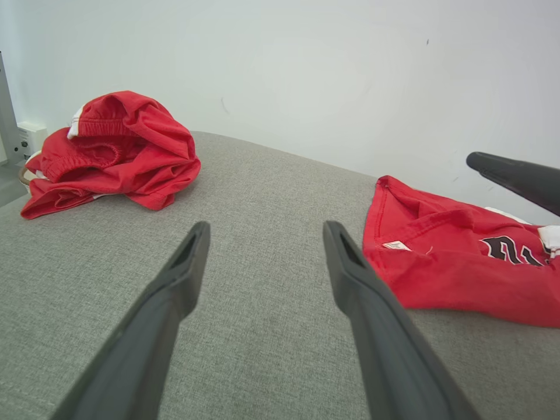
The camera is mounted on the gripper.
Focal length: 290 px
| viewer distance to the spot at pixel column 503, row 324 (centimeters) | 25.7 |
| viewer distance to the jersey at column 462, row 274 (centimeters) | 26.2 |
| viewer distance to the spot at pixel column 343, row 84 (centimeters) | 60.2 |
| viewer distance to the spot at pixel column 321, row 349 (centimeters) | 20.8 |
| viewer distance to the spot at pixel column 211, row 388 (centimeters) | 17.8 |
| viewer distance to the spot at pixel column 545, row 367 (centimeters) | 23.4 |
